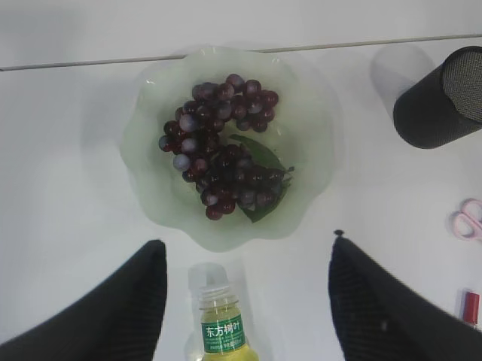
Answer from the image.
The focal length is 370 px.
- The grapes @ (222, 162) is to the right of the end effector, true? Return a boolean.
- false
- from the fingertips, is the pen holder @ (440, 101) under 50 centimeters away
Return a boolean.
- true
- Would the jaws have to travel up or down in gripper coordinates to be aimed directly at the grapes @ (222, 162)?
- down
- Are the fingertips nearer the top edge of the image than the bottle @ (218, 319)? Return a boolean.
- true
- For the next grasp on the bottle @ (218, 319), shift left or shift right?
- left
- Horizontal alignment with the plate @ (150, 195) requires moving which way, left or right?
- left
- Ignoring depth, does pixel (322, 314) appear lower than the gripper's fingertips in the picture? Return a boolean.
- true
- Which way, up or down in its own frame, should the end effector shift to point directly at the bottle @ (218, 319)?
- down
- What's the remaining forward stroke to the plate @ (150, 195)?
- around 23.9 centimeters
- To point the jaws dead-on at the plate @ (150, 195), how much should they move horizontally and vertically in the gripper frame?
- left by 9.6 centimeters, down by 8.8 centimeters
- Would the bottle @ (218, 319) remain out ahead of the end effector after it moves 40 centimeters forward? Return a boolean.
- false
